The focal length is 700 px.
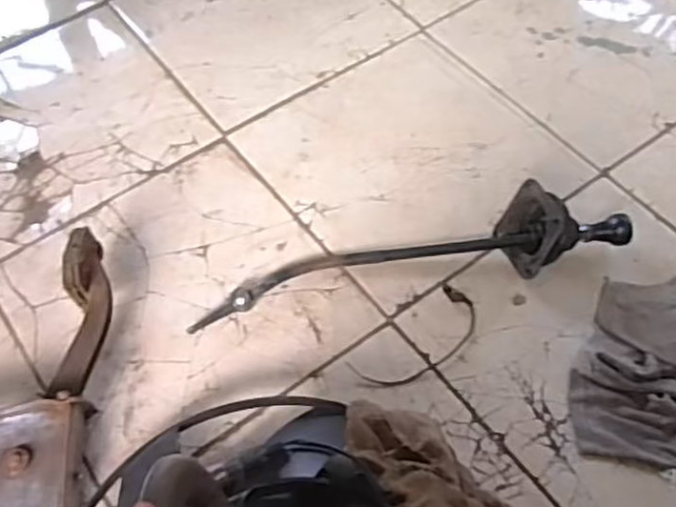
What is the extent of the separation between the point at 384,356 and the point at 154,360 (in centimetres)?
28.7

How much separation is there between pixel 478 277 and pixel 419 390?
0.588 feet

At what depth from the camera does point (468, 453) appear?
0.808 meters

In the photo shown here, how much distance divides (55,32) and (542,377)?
95.4cm

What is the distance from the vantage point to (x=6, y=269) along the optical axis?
946mm

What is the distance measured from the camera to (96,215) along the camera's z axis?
991 millimetres

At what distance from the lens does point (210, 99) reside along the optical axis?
1.107 metres

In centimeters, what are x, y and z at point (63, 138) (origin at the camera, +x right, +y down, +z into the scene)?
(-42.1, -17.6, 106.9)

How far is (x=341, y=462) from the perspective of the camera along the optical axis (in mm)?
742

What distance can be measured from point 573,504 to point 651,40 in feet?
2.576

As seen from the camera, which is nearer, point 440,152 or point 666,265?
point 666,265

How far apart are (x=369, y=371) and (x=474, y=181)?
13.20 inches

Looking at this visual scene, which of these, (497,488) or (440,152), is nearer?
(497,488)

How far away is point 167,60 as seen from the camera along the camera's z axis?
3.743 ft

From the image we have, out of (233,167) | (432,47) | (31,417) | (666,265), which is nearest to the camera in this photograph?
(31,417)

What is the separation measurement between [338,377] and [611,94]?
24.58 inches

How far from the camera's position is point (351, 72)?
1.138 meters

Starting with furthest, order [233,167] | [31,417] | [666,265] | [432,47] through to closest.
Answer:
[432,47]
[233,167]
[666,265]
[31,417]

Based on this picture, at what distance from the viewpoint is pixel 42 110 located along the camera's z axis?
109.8 cm

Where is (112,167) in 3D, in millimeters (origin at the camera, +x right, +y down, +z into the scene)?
(-336, -128, 1042)

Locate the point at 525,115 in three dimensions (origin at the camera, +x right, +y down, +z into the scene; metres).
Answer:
(0.284, -0.208, 1.086)

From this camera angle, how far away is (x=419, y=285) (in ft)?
3.041

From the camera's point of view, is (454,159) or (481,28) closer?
(454,159)
